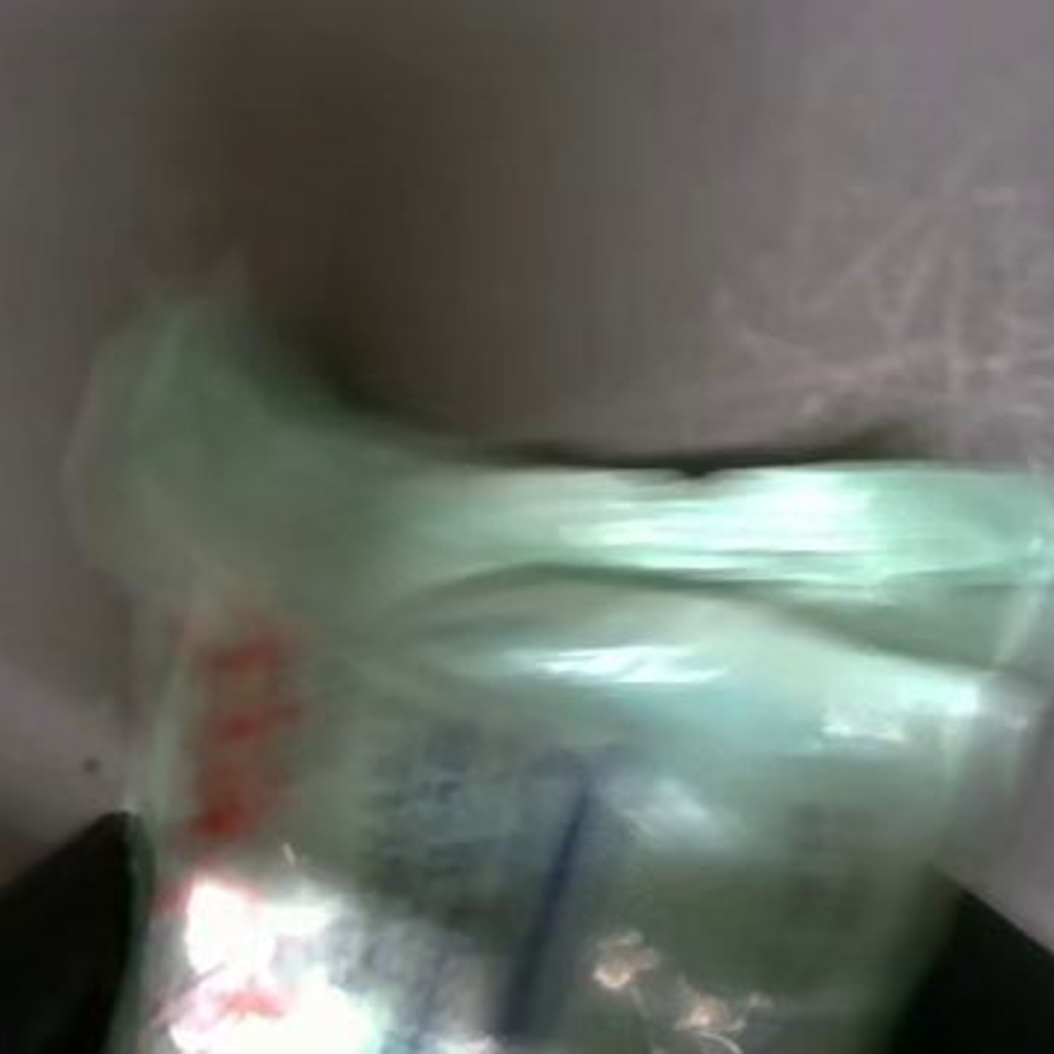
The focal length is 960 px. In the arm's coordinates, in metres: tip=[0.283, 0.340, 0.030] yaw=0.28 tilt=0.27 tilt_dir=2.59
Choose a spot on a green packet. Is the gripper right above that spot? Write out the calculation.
Green packet: pixel (587, 730)
Going straight down, the gripper lands at: (460, 866)
Error right in the image ≈ 0.012 m
Error up in the image ≈ 0.016 m
Image right, in the arm's axes = (cos(yaw), sin(yaw)) = (cos(0.28), sin(0.28)) = (0.961, 0.276)
Image up, in the arm's axes = (-sin(yaw), cos(yaw)) = (-0.276, 0.961)
Move = error right × image right + error up × image up = 0.012 × (0.961, 0.276) + 0.016 × (-0.276, 0.961) = (0.007, 0.019) m
New position = tip + move = (0.283, 0.340) + (0.007, 0.019) = (0.290, 0.359) m
Distance to move = √(0.007² + 0.019²) = 0.02025 m
Lined up (within 0.02 m)? 0.02025 ≥ 0.02, so no
